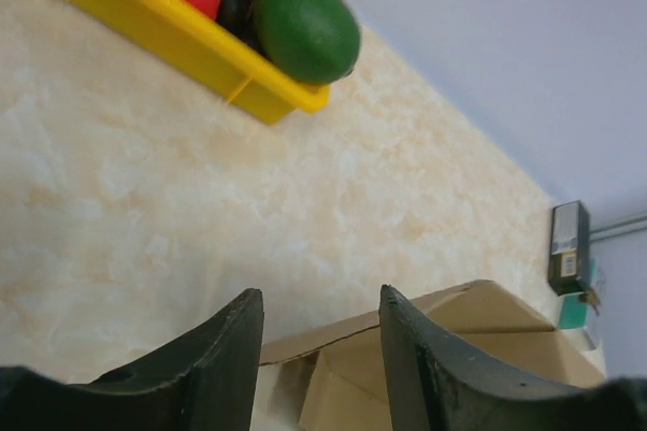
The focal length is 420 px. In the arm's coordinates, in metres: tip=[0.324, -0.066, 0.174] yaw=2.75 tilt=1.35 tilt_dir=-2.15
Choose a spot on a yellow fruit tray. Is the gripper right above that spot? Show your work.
Yellow fruit tray: at (145, 12)
Spot straight below the gripper: (157, 352)
Gap right in the image: about -0.060 m
Gap up in the image: about 0.211 m
Image right, in the arm's axes = (cos(yaw), sin(yaw)) = (cos(2.75), sin(2.75)) = (-0.924, 0.382)
Image up, in the arm's axes = (-sin(yaw), cos(yaw)) = (-0.382, -0.924)
Move = gap right * image right + gap up * image up = -0.060 * (-0.924, 0.382) + 0.211 * (-0.382, -0.924) = (-0.025, -0.218) m
Target = tip + move = (0.324, -0.066) + (-0.025, -0.218) = (0.299, -0.284) m
Distance to move = sqrt((-0.025)^2 + (-0.218)^2) = 0.219 m
Lined up (within 0.02 m)? 0.219 >= 0.02, so no
